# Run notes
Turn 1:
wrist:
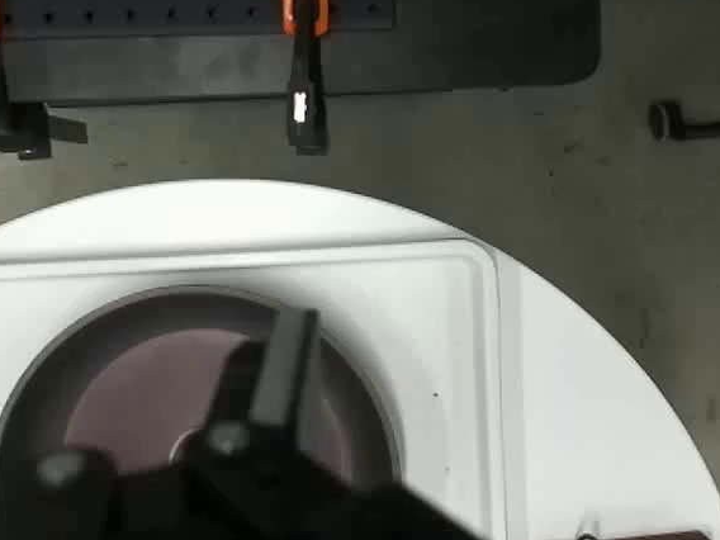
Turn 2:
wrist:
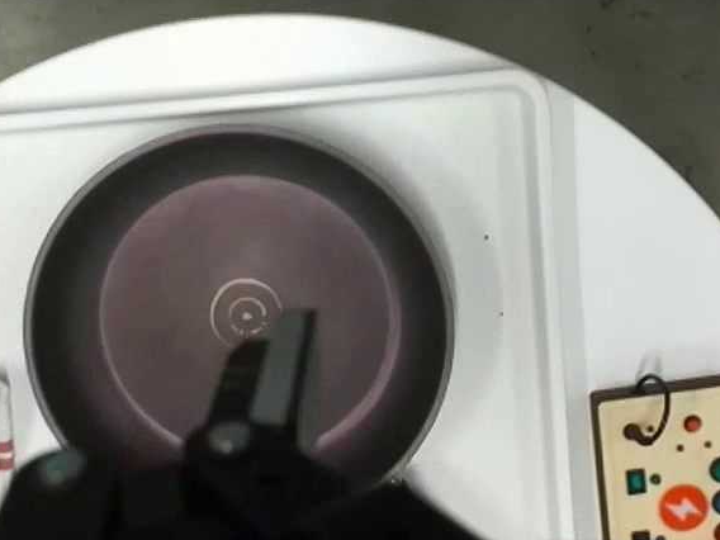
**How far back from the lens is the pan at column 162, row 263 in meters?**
0.717

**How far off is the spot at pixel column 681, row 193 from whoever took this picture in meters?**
0.703

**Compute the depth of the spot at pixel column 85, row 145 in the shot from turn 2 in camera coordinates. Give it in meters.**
0.710

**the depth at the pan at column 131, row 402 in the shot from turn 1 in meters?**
0.759

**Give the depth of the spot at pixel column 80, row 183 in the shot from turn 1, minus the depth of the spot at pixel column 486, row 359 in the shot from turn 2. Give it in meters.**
0.699

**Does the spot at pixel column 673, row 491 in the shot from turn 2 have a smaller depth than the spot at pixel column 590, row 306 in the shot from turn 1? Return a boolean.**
true

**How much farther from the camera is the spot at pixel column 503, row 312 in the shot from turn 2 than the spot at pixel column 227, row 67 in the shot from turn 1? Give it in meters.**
0.100

